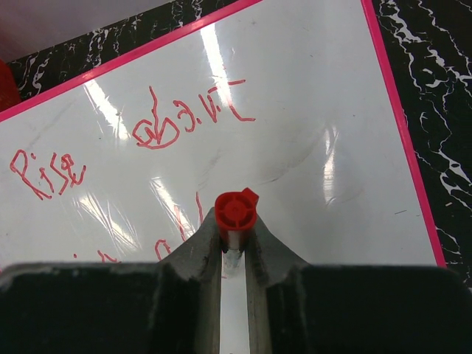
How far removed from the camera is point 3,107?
453 mm

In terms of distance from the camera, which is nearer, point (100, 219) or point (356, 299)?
point (356, 299)

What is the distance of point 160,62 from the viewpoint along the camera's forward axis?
0.666 feet

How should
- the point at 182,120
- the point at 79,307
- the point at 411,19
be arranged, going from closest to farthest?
the point at 79,307 → the point at 182,120 → the point at 411,19

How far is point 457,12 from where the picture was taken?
14.45 inches

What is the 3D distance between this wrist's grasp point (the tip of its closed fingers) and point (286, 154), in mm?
82

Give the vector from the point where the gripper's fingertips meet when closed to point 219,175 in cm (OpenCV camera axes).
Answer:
(-1.3, -2.3, 7.0)

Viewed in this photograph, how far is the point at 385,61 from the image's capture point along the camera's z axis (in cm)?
19.0

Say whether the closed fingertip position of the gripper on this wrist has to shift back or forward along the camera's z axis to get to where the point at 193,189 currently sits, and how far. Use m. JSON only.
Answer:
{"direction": "forward", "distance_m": 0.074}

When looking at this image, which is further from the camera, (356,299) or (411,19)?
(411,19)

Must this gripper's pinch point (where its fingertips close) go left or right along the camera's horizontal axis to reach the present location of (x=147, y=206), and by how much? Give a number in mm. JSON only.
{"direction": "left", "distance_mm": 70}

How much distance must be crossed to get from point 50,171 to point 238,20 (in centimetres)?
18.3

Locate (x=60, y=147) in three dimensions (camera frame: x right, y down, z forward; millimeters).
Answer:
(-139, -25, 222)

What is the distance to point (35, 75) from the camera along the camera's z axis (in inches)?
22.58

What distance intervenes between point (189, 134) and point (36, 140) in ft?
0.398

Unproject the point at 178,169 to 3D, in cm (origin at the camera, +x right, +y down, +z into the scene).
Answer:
(-4.6, -0.8, 22.1)

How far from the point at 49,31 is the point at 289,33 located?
1.957ft

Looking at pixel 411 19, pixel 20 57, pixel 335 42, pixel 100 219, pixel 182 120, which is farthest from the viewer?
pixel 20 57

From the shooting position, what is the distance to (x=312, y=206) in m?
0.217

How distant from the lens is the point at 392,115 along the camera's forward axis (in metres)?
0.198

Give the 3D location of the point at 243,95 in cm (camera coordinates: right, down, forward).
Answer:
(0.3, -6.0, 20.5)

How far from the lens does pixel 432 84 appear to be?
1.103 feet

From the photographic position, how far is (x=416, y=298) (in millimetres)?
32

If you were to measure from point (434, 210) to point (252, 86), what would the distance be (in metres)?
0.222

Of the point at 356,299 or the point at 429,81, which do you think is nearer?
the point at 356,299

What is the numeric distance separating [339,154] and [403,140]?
0.045 m

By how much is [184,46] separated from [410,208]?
0.656ft
